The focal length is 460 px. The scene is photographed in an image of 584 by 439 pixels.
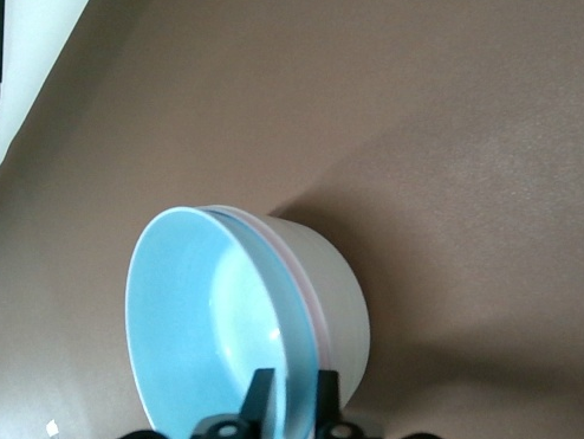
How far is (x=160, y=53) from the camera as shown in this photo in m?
0.306

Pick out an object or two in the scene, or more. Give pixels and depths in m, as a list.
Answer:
- pink bowl (303,283): 0.169 m
- white bowl (338,302): 0.183 m

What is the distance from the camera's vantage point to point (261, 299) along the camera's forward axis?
24.0 cm

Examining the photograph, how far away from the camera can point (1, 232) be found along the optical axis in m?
0.540

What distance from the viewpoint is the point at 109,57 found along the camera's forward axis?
0.350 meters

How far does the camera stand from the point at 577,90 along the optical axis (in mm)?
146

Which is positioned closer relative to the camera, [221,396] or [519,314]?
[519,314]

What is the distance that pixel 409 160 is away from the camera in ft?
0.624

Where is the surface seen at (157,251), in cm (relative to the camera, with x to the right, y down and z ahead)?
(-6.4, 1.6, 22.5)

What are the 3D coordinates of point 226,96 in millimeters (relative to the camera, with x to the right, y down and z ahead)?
(-37, -70, 266)

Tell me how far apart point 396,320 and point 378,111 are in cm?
9.2

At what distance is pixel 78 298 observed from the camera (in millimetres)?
420

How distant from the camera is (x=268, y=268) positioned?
0.165m

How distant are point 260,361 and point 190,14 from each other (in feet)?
0.677

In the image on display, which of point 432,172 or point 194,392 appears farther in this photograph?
point 194,392

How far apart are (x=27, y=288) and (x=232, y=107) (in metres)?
0.365

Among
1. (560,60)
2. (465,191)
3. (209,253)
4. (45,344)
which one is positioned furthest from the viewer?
(45,344)

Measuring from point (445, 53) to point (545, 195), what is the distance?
6.7 cm
